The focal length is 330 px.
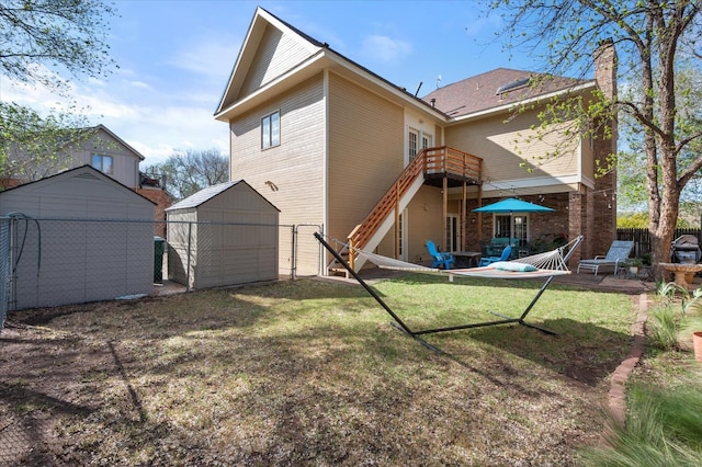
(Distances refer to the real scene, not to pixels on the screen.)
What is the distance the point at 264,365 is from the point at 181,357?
0.98 m

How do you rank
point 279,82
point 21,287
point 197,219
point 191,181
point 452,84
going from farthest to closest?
1. point 191,181
2. point 452,84
3. point 279,82
4. point 197,219
5. point 21,287

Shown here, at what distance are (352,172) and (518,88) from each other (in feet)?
26.4

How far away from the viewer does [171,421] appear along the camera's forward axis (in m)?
2.37

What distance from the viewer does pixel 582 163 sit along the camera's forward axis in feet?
38.7

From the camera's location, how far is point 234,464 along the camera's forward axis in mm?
1951

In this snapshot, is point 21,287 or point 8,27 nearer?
point 21,287

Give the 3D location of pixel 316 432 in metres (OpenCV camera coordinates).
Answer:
(-0.24, 1.38, 2.27)

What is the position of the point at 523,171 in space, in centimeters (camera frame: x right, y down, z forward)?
(669, -240, 1263)

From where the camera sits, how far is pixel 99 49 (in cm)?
899

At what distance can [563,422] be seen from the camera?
2.39 m

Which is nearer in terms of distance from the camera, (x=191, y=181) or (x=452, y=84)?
(x=452, y=84)

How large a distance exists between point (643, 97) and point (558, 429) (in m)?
10.0

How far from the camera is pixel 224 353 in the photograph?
370cm

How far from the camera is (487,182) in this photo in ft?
44.7

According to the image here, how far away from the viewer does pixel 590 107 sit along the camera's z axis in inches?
227

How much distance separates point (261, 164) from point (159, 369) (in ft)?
33.6

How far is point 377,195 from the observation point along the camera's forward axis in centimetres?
1158

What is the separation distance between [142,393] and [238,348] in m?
1.18

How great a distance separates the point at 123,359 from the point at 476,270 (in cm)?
446

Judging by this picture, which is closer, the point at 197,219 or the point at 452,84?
the point at 197,219

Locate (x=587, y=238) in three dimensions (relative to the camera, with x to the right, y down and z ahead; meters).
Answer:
(8.80, 0.18, 12.14)

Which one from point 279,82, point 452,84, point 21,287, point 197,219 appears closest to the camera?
point 21,287
